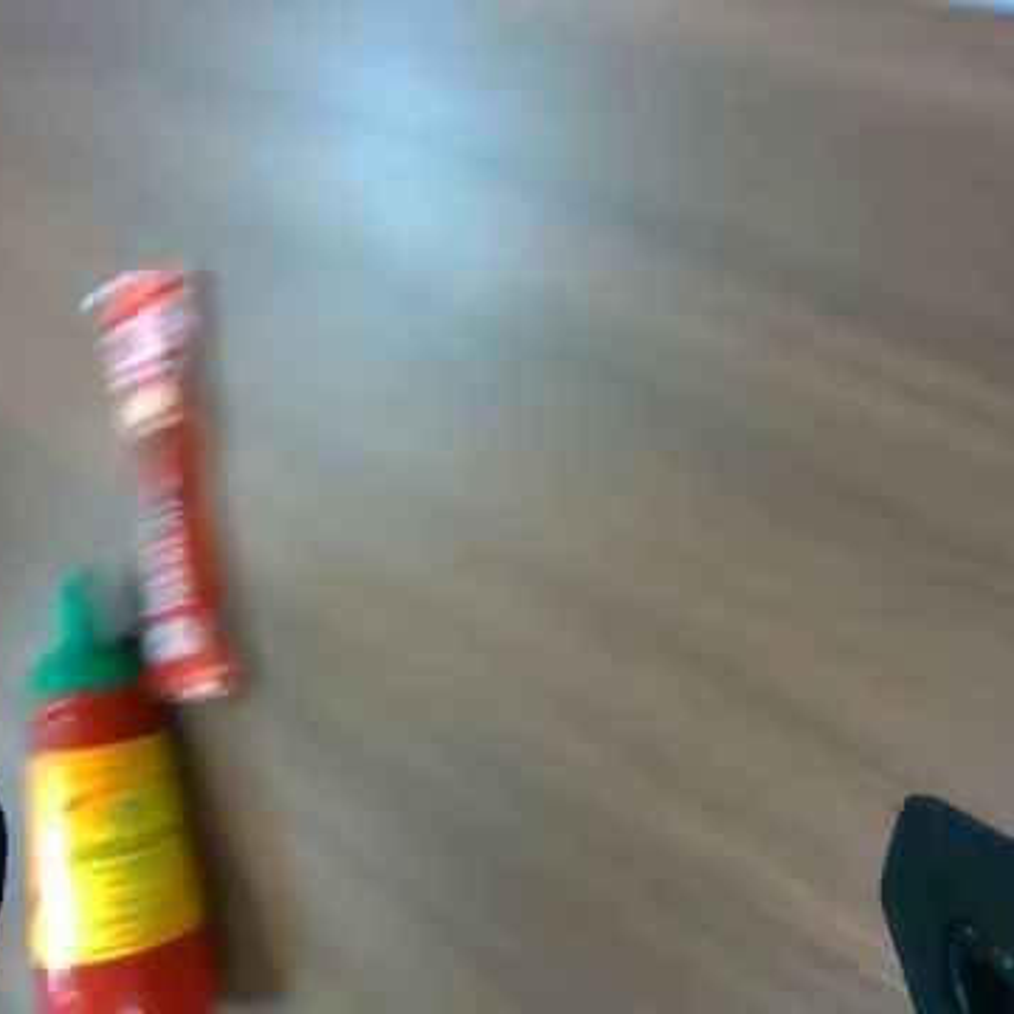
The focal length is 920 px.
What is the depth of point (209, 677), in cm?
33.0
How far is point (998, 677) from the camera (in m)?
0.227
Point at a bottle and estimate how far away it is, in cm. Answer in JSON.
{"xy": [119, 933], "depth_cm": 31.4}
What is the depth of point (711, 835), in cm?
26.5
